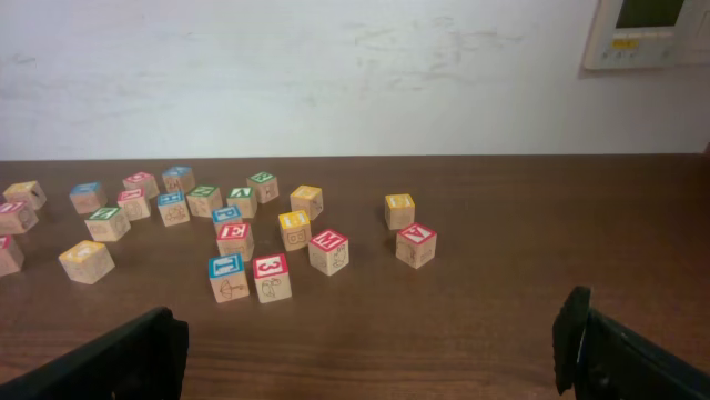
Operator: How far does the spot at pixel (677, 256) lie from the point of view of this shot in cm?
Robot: Maybe 37.6 cm.
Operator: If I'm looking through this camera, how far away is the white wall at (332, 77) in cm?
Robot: It's about 56.4 cm away.
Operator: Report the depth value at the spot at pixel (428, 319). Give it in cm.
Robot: Depth: 31.2 cm.
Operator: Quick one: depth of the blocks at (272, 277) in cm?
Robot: Somewhere near 32.4 cm.
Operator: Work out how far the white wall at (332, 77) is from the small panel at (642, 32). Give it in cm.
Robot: 45.5 cm
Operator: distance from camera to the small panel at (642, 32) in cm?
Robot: 51.3 cm from the camera.
